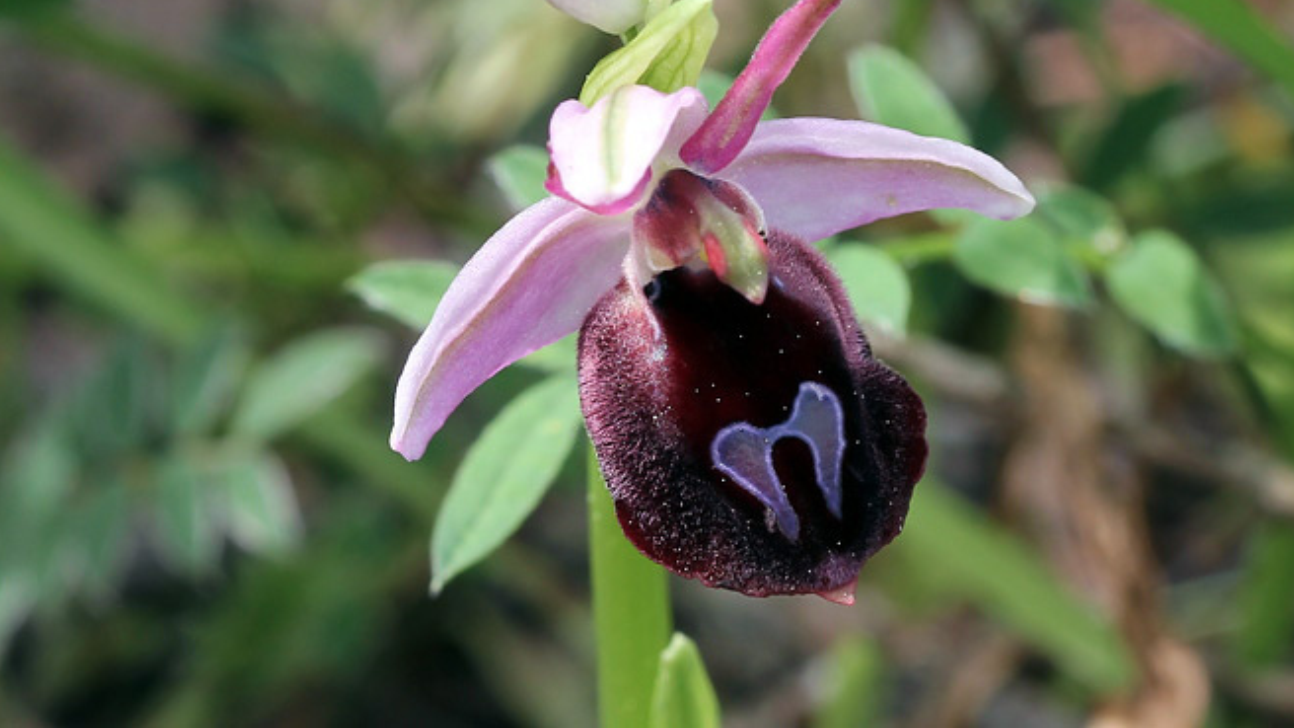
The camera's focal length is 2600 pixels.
depth to the orchid flower at (711, 320) (mm): 104
estimated depth of the lateral pink sepal at (864, 174) (mm): 106
estimated depth of the dark maroon labellum (mm): 102
Euclidean the dark maroon labellum at (748, 425)–the orchid flower at (711, 320) (mm): 5
depth at point (807, 440) (mm): 101
viewer distance to point (807, 435) (mm): 101
point (849, 362) camera distance (mm): 103
